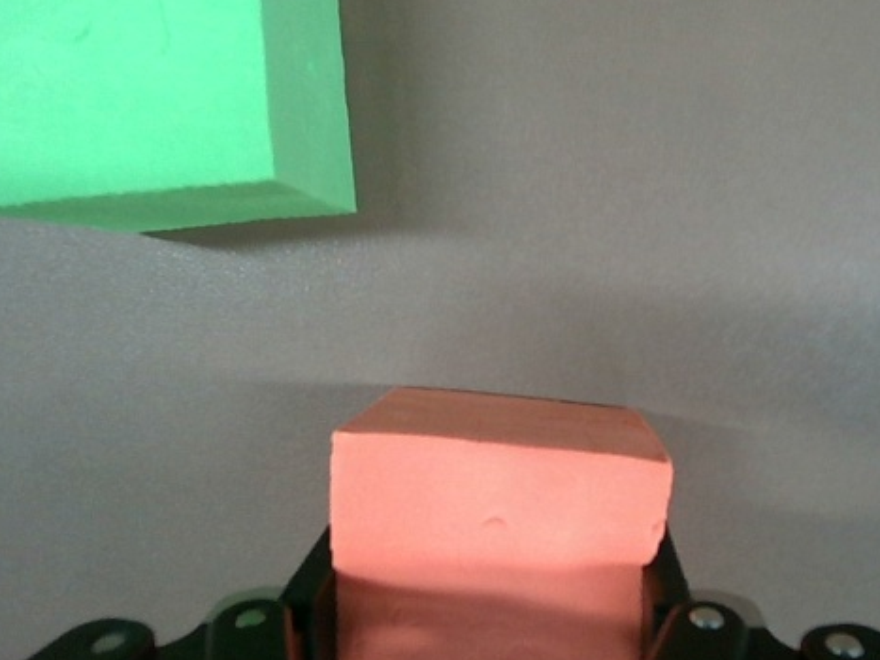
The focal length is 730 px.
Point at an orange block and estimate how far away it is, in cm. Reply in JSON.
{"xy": [502, 519], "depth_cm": 13.2}
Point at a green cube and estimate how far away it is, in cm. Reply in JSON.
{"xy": [142, 65], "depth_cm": 12.7}
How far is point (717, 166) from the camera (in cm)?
18.9
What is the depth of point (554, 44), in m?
0.188
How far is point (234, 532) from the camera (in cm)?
19.1
